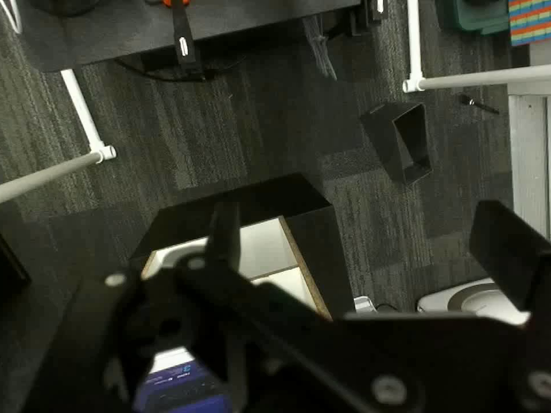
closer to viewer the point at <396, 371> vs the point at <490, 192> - the point at <396, 371>
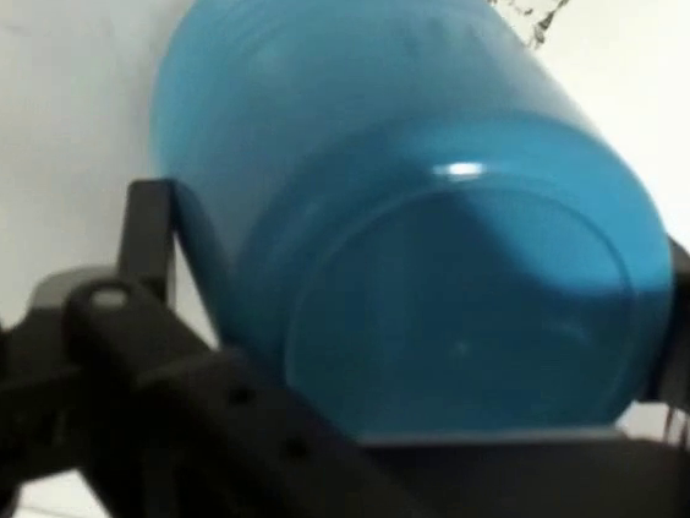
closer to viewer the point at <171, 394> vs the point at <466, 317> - the point at <171, 394>
